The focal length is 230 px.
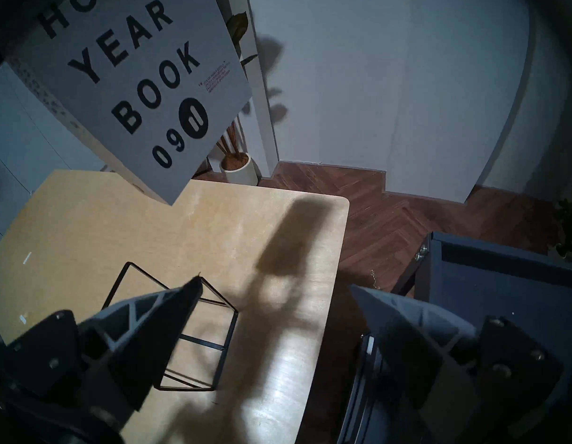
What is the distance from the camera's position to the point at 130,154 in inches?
5.90

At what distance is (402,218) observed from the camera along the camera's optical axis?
1.31 m

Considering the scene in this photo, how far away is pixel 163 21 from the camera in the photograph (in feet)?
0.44

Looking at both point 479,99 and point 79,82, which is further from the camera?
point 479,99

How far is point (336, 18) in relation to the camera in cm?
95.8

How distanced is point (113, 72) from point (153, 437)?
1.426ft

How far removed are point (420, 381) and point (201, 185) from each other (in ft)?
1.87

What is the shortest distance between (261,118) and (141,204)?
1048 mm

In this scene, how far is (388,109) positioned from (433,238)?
1.26 metres

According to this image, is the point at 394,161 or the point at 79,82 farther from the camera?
the point at 394,161

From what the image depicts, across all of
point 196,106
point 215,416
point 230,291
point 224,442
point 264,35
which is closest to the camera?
point 196,106

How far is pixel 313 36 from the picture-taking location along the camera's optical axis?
1.06 meters

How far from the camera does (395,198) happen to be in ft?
4.60

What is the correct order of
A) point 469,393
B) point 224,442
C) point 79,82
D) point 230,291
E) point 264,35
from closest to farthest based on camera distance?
point 469,393, point 79,82, point 224,442, point 230,291, point 264,35

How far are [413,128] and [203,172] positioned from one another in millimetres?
1487

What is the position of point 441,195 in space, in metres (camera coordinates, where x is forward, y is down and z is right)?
(1.334, -0.162, 0.951)

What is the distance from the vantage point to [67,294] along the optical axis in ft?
1.36

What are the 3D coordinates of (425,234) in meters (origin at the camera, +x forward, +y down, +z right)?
(1.227, 0.066, 0.770)

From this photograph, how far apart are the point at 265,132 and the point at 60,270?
1313 millimetres

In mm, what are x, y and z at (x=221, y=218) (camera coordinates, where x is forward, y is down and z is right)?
(480, -7, -136)

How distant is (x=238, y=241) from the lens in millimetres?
438

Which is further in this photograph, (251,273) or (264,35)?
(264,35)

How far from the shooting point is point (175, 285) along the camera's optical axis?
400 millimetres
